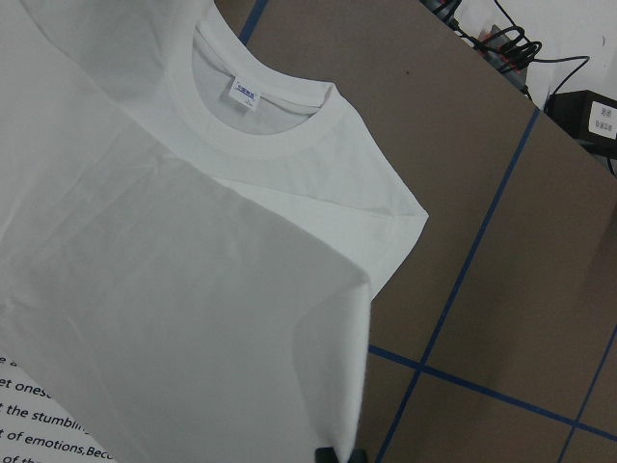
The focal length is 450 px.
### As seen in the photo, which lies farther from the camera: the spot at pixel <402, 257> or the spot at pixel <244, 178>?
The farther one is the spot at pixel <402, 257>.

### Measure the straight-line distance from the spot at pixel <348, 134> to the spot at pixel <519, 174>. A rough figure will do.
Roughly 28 cm in a straight line.

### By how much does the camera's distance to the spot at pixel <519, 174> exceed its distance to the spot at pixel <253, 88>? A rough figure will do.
Just about 18 cm.

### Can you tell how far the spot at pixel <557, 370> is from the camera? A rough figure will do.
Approximately 74 cm.

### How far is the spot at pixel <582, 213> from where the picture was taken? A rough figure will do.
Somewhere near 71 cm.

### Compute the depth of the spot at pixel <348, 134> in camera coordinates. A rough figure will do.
I'd estimate 50 cm.

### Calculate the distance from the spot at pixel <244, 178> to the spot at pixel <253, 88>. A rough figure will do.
About 9 cm apart.

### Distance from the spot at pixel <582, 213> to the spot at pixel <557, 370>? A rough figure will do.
Just about 26 cm.

